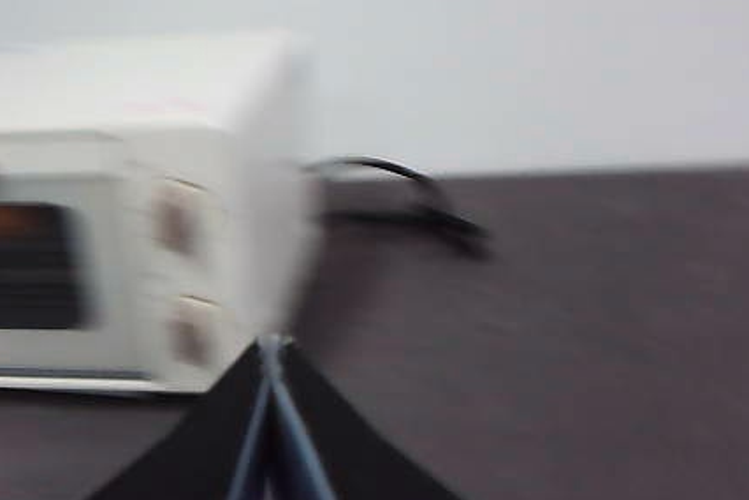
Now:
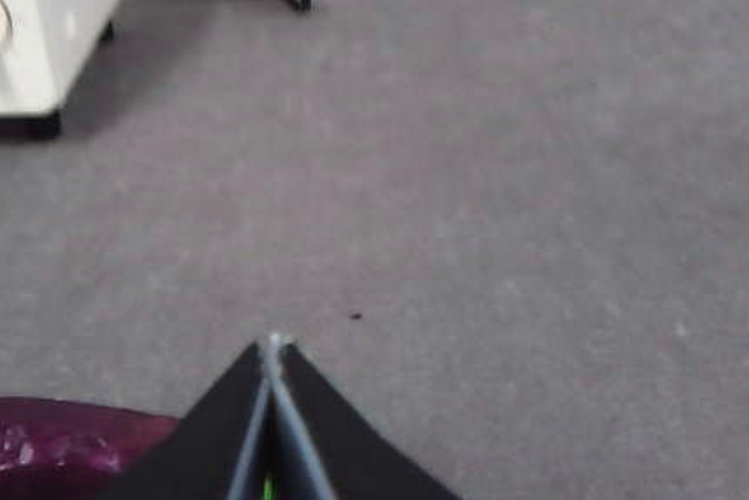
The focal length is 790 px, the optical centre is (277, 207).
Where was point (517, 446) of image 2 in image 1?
out of view
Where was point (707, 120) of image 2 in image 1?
out of view
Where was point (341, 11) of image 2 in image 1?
[511, 254]
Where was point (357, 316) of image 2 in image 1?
out of view
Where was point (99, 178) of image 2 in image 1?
hidden
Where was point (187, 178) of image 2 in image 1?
hidden
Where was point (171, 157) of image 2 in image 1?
hidden
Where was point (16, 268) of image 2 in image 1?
out of view
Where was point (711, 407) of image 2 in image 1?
out of view
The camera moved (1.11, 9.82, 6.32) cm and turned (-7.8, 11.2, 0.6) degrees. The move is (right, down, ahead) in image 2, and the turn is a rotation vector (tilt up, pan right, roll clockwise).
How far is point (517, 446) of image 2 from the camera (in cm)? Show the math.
Match in image 1: out of view, so can't triangulate
Depth by eye ≈ 26.5 cm
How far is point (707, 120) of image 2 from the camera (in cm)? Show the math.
Match in image 1: out of view, so can't triangulate
Depth by eye ≈ 44.6 cm
